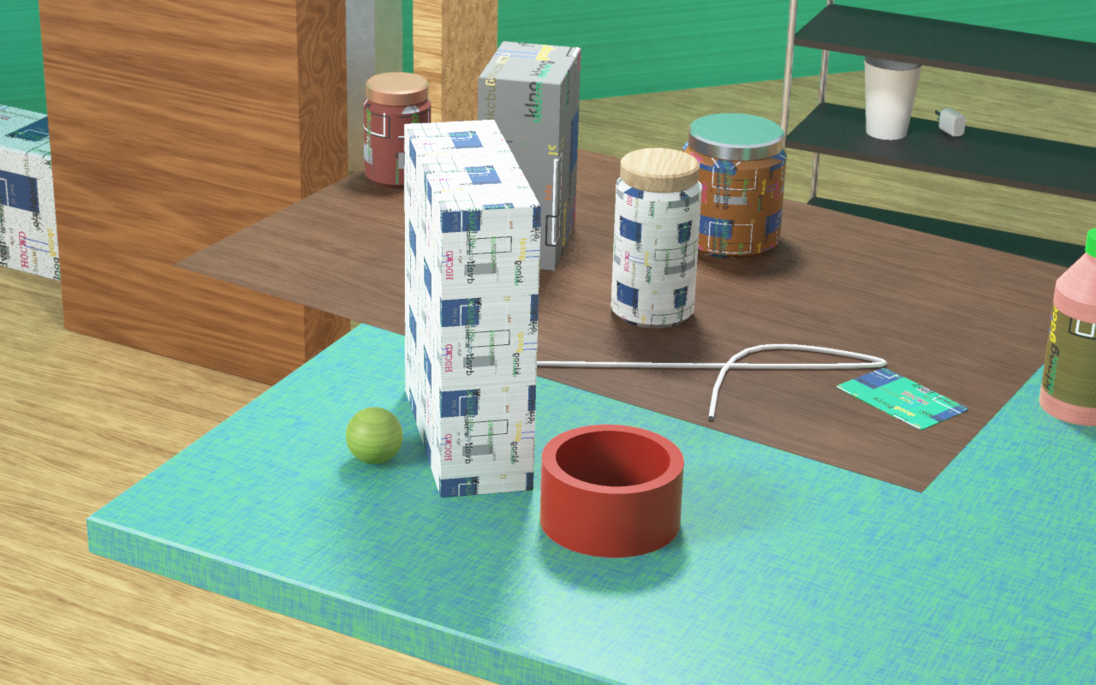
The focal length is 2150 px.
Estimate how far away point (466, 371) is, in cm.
142.2
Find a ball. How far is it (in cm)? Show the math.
Pixel: (374, 435)
Opposite edges: (346, 435), (402, 435)
Apparent size = 402 − 346 = 56 px
True size ≈ 3.8 cm
Distance = focal length × true size / apparent size = 2150 × 3.8 / 56 = 145.9 cm
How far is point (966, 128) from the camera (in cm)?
319.4
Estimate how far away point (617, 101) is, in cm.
467.9
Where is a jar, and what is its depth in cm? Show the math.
Pixel: (656, 237)
Opposite edges: (650, 327), (661, 148)
Apparent size = √((661 − 650)² + (327 − 148)²) = 179 px
True size ≈ 14.2 cm
Distance = focal length × true size / apparent size = 2150 × 14.2 / 179 = 170.6 cm
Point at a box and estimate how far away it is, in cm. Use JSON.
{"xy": [539, 128], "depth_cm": 175.2}
